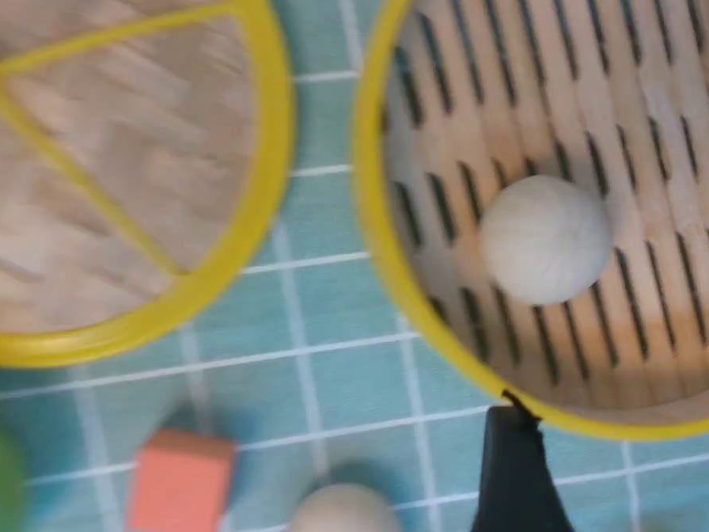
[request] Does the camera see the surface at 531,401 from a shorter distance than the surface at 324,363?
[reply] Yes
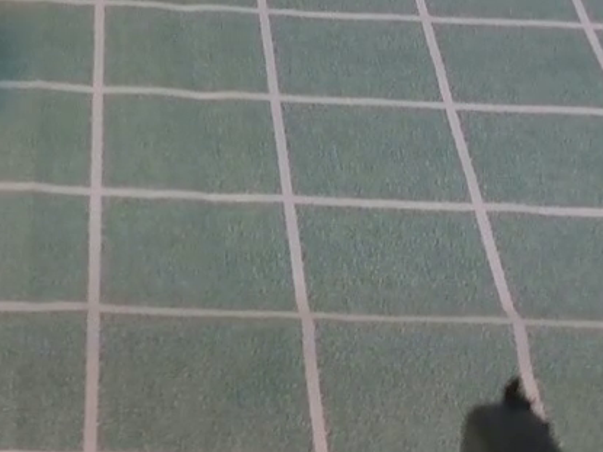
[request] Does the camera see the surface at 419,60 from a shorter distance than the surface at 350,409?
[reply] No
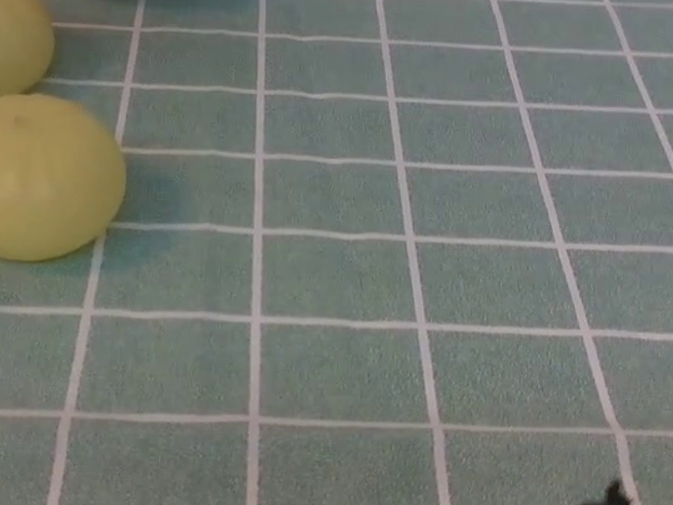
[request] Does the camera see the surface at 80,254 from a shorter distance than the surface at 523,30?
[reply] Yes
